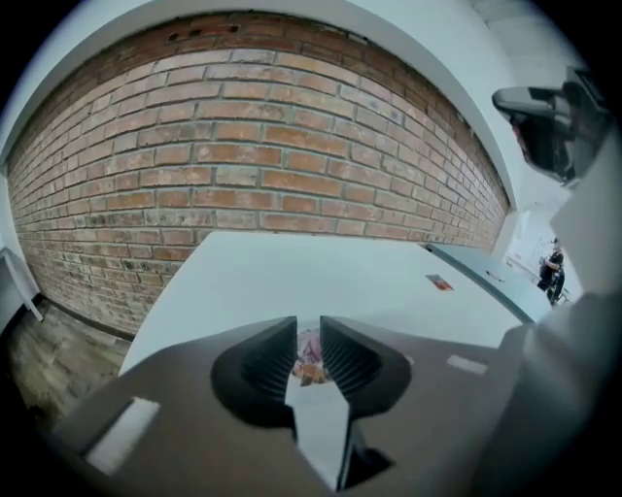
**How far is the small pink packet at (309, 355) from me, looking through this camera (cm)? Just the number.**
13.3

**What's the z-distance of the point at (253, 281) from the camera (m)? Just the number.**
0.221

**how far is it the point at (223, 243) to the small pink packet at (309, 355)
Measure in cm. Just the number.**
30.2

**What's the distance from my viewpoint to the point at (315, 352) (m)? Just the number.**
0.134

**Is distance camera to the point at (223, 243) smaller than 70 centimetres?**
Yep

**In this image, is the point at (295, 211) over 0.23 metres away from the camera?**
Yep

